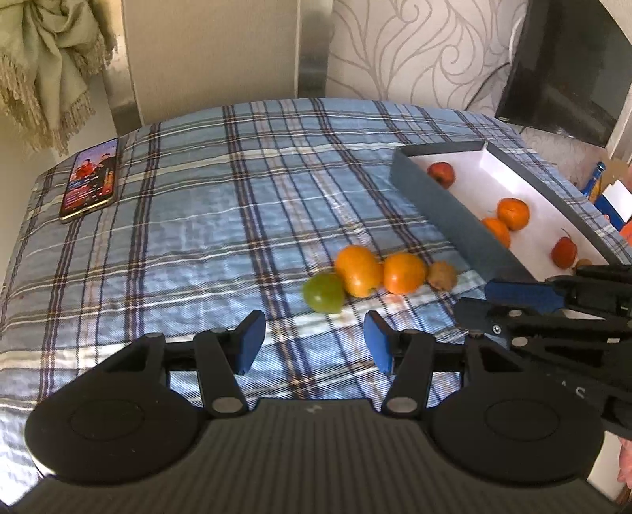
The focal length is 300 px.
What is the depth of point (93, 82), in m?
0.324
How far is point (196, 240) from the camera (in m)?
0.236
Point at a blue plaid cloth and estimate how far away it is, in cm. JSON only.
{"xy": [237, 202], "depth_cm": 27.1}
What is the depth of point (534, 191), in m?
0.293
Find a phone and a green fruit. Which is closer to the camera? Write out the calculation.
Phone: at (91, 186), depth: about 27.1 cm
Green fruit: at (323, 291), depth: about 19.1 cm
Depths: 19.1 < 27.1
Closer to the camera: green fruit
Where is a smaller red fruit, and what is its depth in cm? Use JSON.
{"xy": [442, 172], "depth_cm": 28.7}
